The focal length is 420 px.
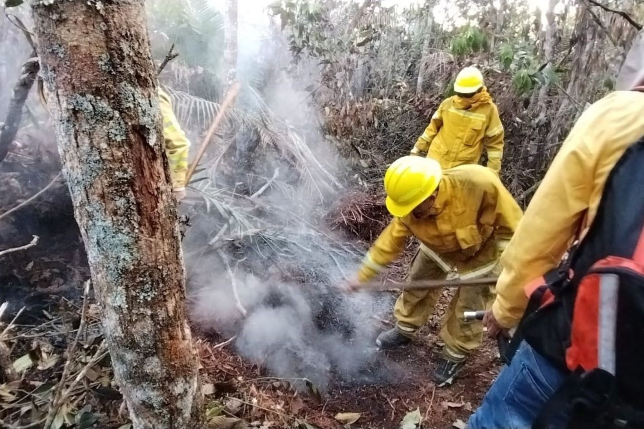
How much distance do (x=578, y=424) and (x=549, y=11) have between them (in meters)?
5.71

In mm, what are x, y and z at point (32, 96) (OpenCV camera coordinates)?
(-2805, -1144, 4090)

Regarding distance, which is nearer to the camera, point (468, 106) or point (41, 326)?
point (41, 326)

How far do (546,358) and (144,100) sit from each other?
1574 millimetres

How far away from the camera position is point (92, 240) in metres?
1.30

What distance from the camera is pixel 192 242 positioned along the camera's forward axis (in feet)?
11.9

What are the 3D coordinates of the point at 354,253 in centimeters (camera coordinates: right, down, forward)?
(33, 40, 428)

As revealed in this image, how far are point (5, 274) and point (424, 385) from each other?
3.09 m

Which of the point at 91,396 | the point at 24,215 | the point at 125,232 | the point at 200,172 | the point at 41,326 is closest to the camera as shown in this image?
the point at 125,232

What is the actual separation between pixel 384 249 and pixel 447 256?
583 mm

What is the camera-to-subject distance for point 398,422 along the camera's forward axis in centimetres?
281

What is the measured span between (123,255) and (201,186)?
8.67 ft

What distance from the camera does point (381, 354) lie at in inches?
134

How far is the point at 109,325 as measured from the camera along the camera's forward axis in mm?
1416

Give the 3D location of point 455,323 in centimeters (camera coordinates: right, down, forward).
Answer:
(102, 83, 321)

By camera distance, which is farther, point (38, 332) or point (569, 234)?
point (38, 332)

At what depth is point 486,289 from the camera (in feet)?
10.1

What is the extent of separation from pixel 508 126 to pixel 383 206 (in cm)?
240

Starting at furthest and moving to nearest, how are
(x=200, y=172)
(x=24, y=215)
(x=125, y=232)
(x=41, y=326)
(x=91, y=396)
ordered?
(x=200, y=172) > (x=24, y=215) > (x=41, y=326) > (x=91, y=396) > (x=125, y=232)

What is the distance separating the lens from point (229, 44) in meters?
4.77

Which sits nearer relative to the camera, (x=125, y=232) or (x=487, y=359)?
(x=125, y=232)

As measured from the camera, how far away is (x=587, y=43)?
498cm

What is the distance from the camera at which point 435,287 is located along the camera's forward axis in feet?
9.99
